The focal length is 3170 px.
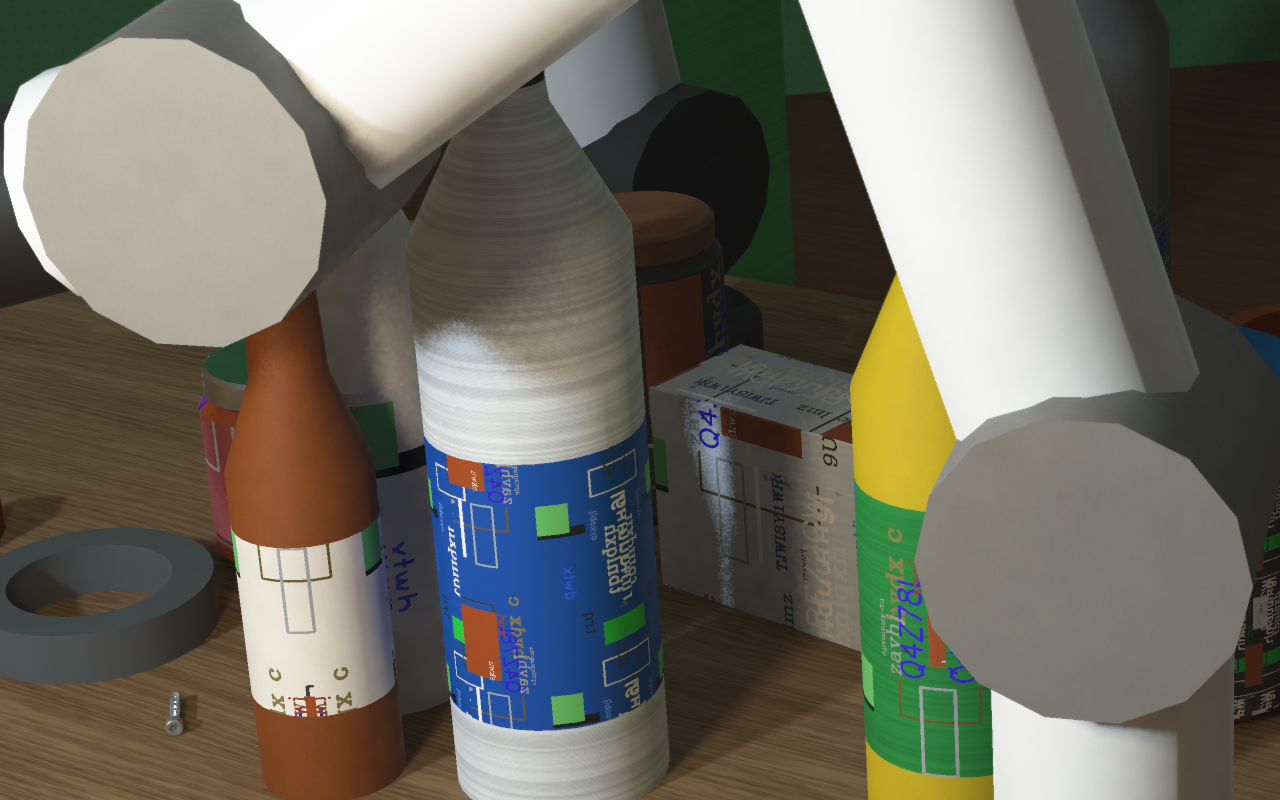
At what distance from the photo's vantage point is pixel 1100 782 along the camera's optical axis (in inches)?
41.45

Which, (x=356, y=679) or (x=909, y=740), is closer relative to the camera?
(x=909, y=740)

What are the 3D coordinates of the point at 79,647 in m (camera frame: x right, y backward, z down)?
(-0.248, -1.401, 0.110)

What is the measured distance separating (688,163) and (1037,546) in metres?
0.63

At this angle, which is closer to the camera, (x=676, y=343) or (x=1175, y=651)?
(x=1175, y=651)

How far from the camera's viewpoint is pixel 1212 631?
100.0 centimetres

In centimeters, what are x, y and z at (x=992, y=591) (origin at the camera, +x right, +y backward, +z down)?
(11.3, -101.7, 6.2)

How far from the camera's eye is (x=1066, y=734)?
1.05 meters

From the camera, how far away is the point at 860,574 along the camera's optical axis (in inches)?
47.23

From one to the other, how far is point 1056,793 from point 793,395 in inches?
14.72

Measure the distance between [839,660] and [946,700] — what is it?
7.74 inches

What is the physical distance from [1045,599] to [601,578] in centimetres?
26.6

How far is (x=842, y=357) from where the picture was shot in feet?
5.61

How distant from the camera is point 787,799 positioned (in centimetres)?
127.1

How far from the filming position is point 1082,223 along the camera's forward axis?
99.2cm

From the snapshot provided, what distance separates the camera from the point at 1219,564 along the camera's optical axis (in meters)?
0.99

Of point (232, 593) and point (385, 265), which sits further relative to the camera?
point (232, 593)
